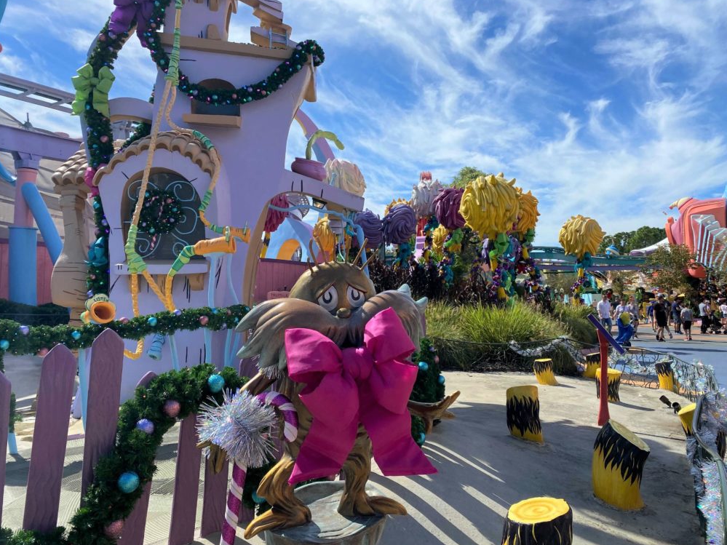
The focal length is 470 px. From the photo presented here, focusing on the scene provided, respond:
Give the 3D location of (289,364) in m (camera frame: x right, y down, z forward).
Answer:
(-0.28, 0.36, 1.82)

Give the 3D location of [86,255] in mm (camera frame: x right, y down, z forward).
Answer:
(-4232, -254, 7175)

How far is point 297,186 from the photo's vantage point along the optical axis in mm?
7638

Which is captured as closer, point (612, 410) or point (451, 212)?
point (612, 410)

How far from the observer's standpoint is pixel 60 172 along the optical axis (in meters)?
7.08

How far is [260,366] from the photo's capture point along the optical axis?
2041 mm

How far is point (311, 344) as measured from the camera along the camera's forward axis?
1825mm

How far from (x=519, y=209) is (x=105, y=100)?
30.1 feet

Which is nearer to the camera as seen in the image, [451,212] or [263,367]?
[263,367]

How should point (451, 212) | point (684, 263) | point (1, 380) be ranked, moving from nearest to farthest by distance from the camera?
point (1, 380) < point (451, 212) < point (684, 263)

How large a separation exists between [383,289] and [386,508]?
34.8 feet

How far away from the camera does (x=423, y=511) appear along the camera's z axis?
3073mm

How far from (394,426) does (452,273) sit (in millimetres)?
11797

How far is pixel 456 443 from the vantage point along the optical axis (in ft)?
14.2

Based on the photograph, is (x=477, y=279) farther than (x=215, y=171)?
Yes

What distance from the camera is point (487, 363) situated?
352 inches

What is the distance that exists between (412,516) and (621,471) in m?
1.54

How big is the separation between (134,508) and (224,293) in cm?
477

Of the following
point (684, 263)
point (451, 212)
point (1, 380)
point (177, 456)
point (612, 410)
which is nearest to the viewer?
point (1, 380)

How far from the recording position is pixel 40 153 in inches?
502

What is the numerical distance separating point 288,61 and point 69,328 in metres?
5.40

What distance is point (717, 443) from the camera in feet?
11.8

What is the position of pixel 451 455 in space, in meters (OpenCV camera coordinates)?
(0.76, 1.58, 4.04)
